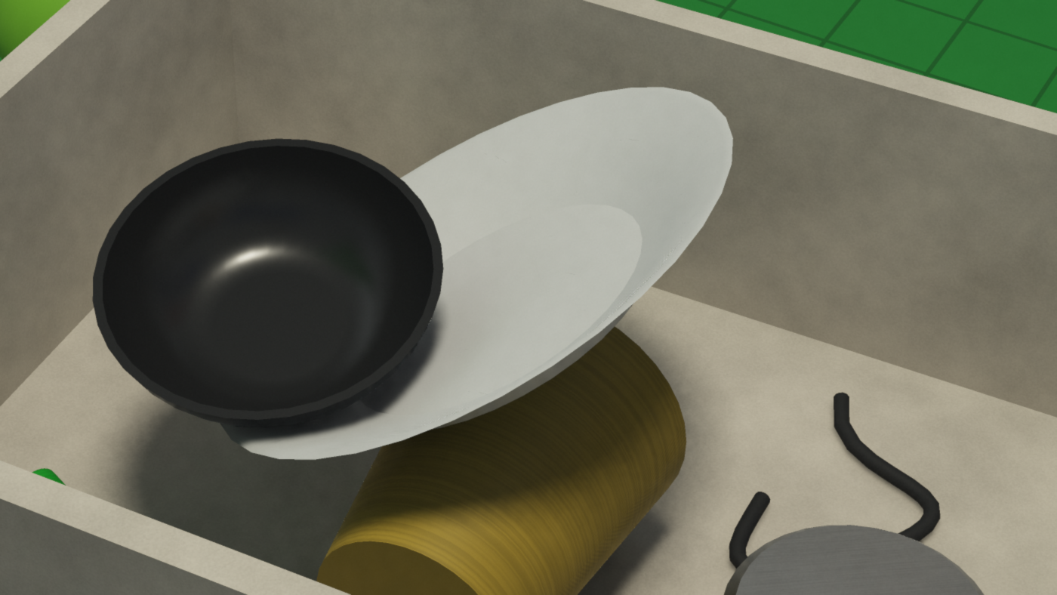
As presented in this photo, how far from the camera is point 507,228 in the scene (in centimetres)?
74.1

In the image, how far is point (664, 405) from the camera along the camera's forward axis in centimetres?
70.4

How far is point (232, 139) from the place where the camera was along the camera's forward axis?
2.931 ft

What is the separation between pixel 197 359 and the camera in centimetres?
70.2

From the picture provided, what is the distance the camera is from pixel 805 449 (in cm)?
78.7

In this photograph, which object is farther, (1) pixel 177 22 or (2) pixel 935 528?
(1) pixel 177 22

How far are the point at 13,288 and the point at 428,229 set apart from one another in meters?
0.17

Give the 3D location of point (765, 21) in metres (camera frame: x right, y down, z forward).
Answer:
(0.104, -0.121, 0.993)

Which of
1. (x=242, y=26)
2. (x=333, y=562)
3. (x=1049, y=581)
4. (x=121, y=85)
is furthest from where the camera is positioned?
(x=242, y=26)

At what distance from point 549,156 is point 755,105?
0.08m

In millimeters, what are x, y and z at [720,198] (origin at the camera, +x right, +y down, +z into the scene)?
(69, -35, 811)

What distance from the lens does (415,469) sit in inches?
26.16

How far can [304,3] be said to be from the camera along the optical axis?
2.758 ft

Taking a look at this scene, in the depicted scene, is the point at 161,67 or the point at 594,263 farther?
the point at 161,67

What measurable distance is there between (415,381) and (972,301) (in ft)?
0.71

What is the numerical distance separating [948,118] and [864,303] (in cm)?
9.0

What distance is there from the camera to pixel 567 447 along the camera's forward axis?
2.214 feet
